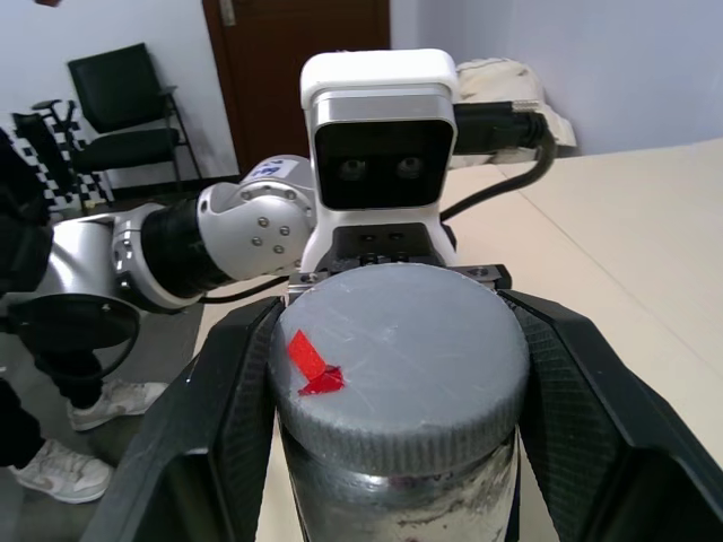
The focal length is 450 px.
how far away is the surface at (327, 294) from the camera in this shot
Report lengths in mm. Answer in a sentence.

The surface at (327, 294) appears at a camera distance of 87 millimetres.

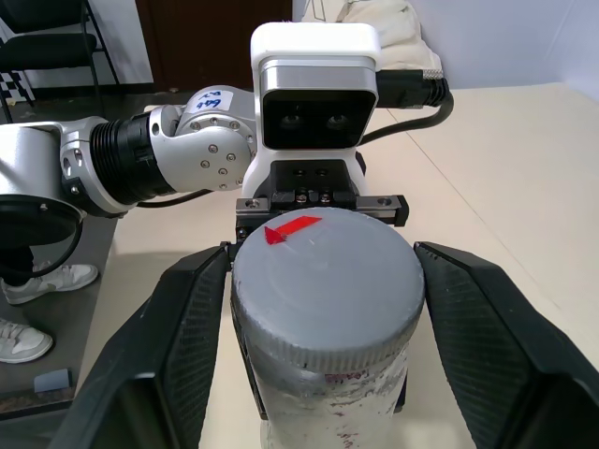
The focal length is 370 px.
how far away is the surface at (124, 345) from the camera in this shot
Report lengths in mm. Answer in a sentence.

The surface at (124, 345) appears at a camera distance of 61 millimetres.

